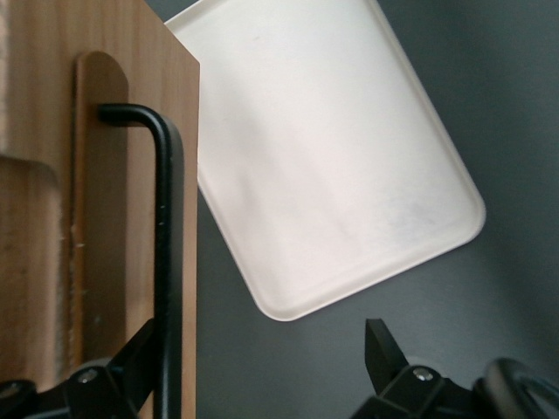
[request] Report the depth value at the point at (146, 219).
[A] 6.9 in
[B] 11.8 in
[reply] A
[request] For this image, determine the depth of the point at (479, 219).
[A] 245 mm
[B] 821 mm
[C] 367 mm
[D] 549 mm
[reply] C
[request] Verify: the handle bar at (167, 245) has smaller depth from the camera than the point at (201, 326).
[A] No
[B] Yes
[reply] B
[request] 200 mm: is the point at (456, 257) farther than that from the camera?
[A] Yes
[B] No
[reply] A
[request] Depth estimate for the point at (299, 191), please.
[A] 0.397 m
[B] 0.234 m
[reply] A
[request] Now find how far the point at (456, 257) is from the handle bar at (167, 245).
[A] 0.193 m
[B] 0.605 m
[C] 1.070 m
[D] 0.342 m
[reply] D
